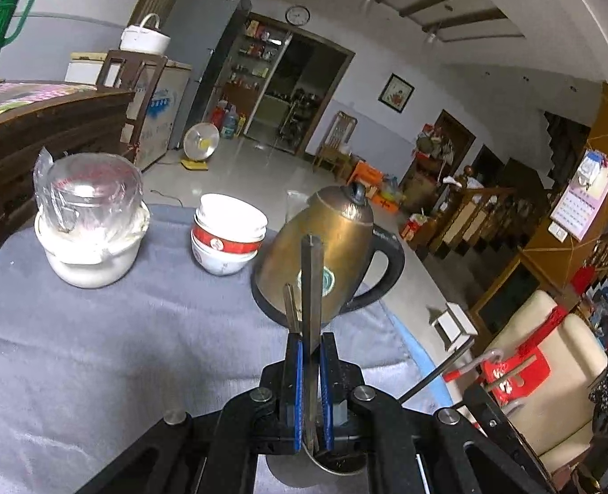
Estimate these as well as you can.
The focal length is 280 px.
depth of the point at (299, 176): 3578 millimetres.
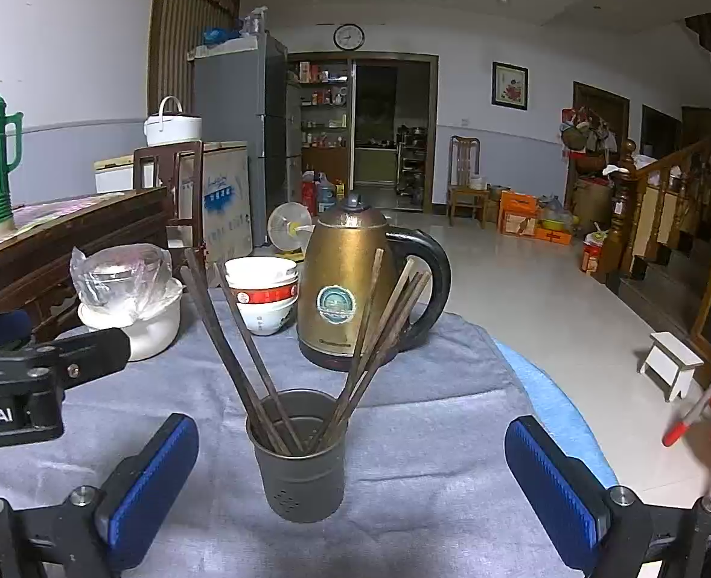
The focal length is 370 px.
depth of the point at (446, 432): 402 millimetres.
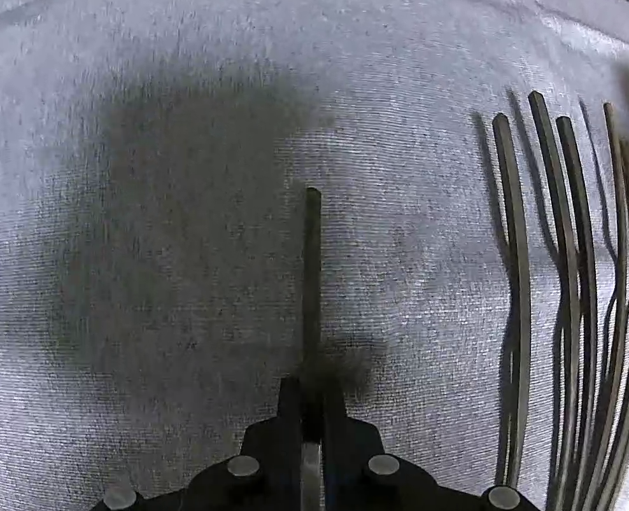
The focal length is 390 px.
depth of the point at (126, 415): 109 millimetres.
